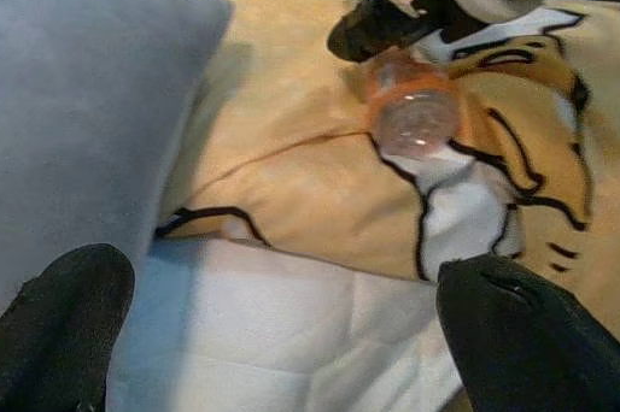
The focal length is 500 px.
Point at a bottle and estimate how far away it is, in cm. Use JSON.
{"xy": [411, 96], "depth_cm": 29.6}
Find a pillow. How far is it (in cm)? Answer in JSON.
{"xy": [23, 84], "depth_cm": 21.6}
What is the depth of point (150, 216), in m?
0.272
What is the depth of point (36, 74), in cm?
22.1
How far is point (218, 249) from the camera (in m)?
0.326
